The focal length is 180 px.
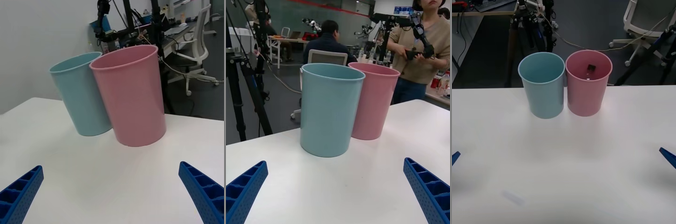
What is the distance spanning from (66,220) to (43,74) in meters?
1.540

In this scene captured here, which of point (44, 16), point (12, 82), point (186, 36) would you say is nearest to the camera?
point (12, 82)

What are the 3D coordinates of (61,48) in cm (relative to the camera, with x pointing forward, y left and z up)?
(179.6, 49.4, 62.1)

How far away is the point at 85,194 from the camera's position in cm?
38.9

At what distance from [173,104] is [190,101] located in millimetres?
190

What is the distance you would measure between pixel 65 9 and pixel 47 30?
1.036ft

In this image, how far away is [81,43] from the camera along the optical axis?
1984 millimetres

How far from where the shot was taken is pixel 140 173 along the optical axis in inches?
15.77

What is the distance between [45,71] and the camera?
1.690 metres

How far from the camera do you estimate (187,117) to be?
0.531m

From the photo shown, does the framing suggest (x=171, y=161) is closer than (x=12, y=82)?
Yes

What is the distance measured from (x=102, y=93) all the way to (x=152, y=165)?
20.4 centimetres

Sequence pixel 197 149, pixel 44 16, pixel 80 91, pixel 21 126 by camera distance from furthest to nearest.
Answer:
pixel 44 16 > pixel 21 126 > pixel 80 91 > pixel 197 149

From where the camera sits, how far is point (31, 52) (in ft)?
5.173

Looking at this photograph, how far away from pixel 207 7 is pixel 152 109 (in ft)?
6.649

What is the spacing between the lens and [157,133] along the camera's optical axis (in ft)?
1.546

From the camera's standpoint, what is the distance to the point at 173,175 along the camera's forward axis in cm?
37.6

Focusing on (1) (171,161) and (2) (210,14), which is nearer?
(1) (171,161)

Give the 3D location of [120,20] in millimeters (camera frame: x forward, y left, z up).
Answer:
(2444, -114, 1212)

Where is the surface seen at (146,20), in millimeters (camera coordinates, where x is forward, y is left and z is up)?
(2576, -484, 1270)

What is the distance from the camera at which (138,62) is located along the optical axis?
0.369 meters

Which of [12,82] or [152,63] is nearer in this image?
[152,63]

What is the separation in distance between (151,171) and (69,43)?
5.762 ft
